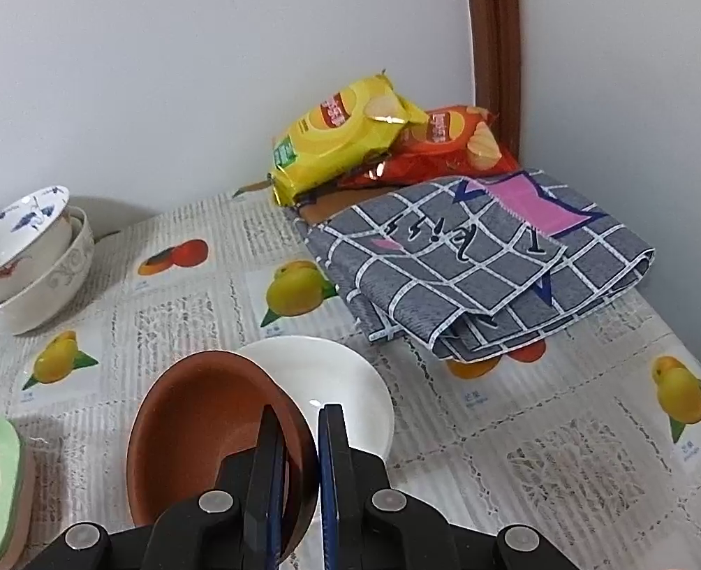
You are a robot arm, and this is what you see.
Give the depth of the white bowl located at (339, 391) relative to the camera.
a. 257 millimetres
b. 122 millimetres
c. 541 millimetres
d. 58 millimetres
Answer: a.
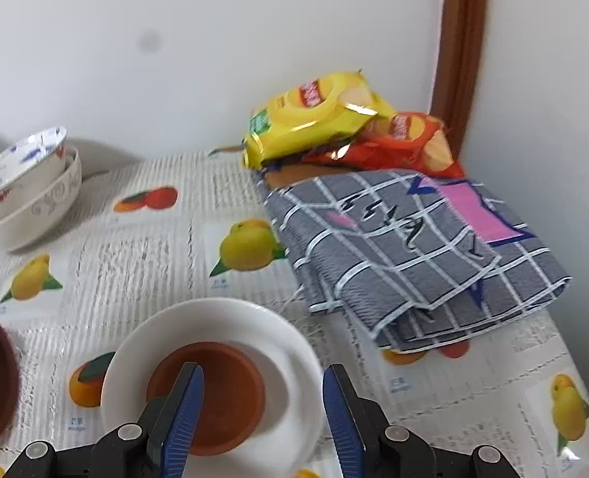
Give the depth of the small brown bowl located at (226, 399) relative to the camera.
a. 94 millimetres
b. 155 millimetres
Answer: b.
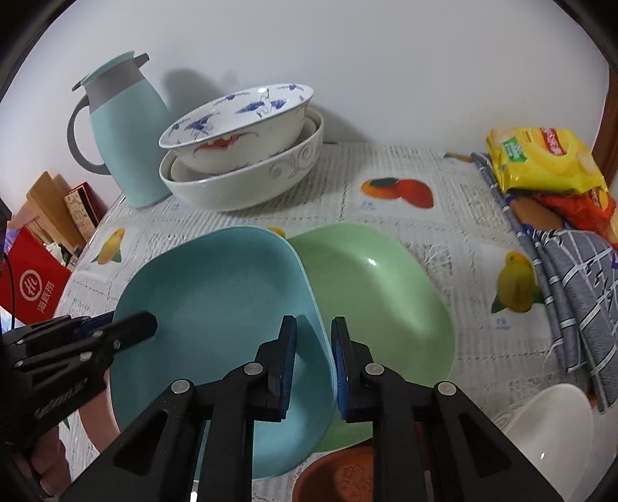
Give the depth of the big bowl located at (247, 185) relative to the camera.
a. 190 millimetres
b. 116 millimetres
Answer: a.
